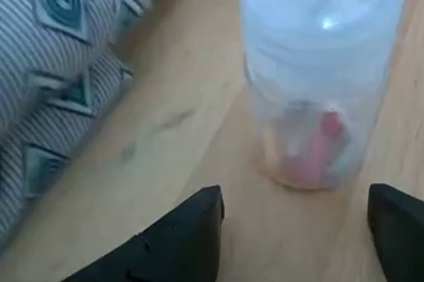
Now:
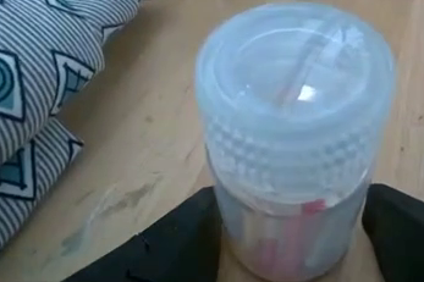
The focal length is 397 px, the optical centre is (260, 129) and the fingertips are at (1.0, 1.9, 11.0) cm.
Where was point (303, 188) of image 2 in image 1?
[325, 96]
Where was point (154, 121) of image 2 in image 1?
[193, 54]
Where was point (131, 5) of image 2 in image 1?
out of view
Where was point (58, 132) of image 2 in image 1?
[111, 61]
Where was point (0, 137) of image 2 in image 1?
[72, 55]
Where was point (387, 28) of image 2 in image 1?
out of view
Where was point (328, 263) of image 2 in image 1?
[342, 176]
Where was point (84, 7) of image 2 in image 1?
out of view
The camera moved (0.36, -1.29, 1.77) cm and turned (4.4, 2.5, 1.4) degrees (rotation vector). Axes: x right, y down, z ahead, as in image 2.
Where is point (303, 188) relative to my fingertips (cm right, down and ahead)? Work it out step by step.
In image 1: (325, 96)
Lens distortion: small
Corrected for the turn = (325, 96) rotated by (-4.4, -2.5, -1.4) degrees = (307, 125)
Parallax in y = 125 − 188 = -63 px
Pixels from centre = 125 − 129 = -4 px
Depth = (focal length × move down − pixels from centre × move ahead) / parallax = (397 × (-1.29) − (-4) × 1.77) / (-63) = (-512.13 − (-7.08)) / (-63) = -505.05 / (-63) = 8.0 cm
Right of the camera = (x − centre x) × depth / focal length = (303 − 260) × 8.0 / 397 = 0.9 cm
Down from the camera = (y − centre y) × depth / focal length = (188 − 129) × 8.0 / 397 = 1.2 cm
From the fingertips = (right, down, depth) − fingertips = (0.9, 1.2, 8.0) − (1.0, 1.9, 11.0) = (-0.1, -0.7, -3.0) cm
Is that point where the fingertips would close? maybe
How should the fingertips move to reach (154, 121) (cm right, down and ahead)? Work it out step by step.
In image 1: (193, 54)
Lens distortion: small
Corrected for the turn = (193, 54) rotated by (-4.4, -2.5, -1.4) degrees = (174, 87)
Parallax in y = 87 − 121 = -34 px
Pixels from centre = 87 − 129 = -42 px
Depth = (focal length × move down − pixels from centre × move ahead) / parallax = (397 × (-1.29) − (-42) × 1.77) / (-34) = (-512.13 − (-74.34)) / (-34) = -437.79 / (-34) = 12.9 cm
Right of the camera = (x − centre x) × depth / focal length = (154 − 260) × 12.9 / 397 = -3.4 cm
Down from the camera = (y − centre y) × depth / focal length = (121 − 129) × 12.9 / 397 = -0.3 cm
From the fingertips = (right, down, depth) − fingertips = (-3.4, -0.3, 12.9) − (1.0, 1.9, 11.0) = (-4.4, -2.2, 1.9) cm
Is that point where the fingertips would close? no
